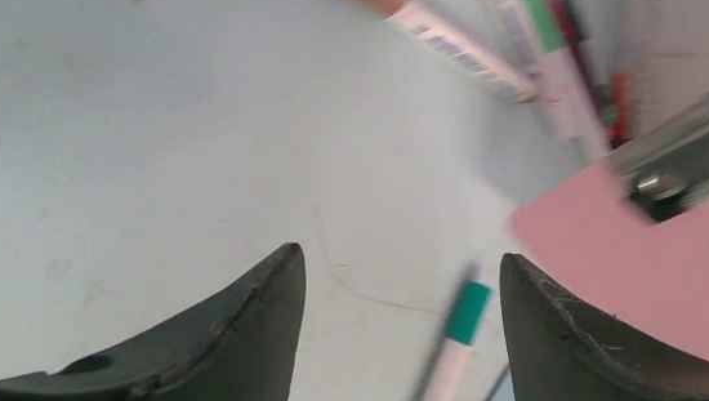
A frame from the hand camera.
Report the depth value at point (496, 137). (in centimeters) I'd estimate 26.5 cm.
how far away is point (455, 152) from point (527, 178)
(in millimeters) ~56 mm
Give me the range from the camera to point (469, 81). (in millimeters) 249 mm from the camera.
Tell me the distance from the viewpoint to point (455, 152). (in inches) Somewhere near 9.9 in.
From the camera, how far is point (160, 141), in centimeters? It's roughly 17.9 cm from the lens.
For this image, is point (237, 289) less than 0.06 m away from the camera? no
